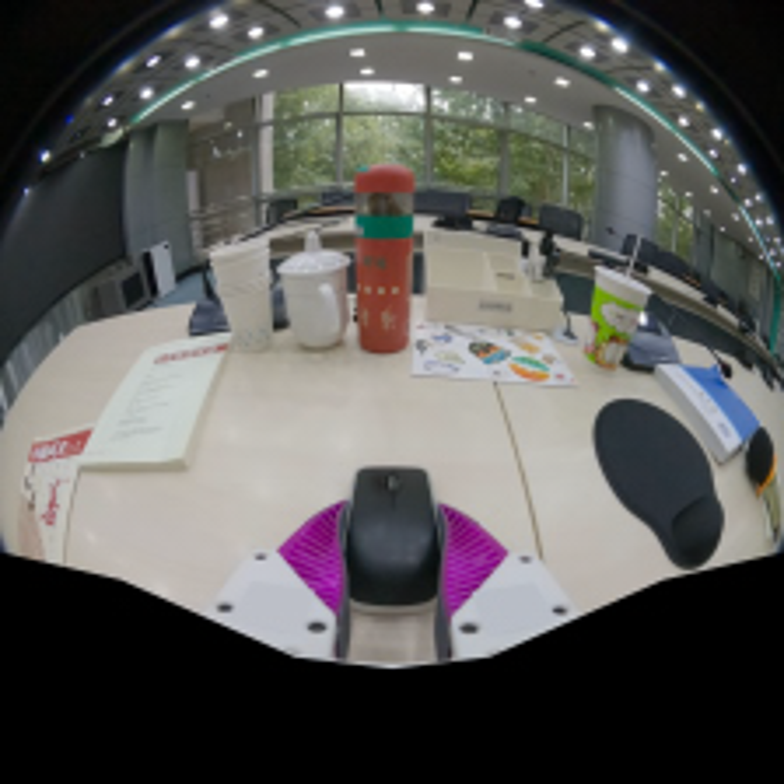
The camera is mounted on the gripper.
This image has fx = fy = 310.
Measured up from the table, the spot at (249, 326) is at 1.6 inches.
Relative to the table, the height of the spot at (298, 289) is 3.5 inches.
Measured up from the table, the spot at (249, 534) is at 0.0 inches.
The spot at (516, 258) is 3.8 inches above the table.
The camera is 7.6 inches above the table.
